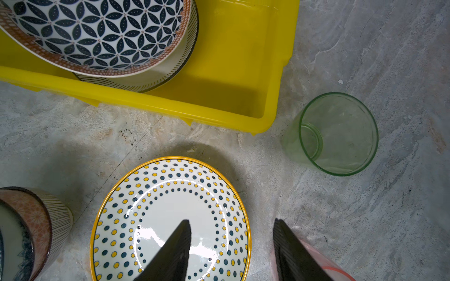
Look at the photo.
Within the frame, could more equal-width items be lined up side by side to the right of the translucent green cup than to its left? no
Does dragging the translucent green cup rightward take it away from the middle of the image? yes
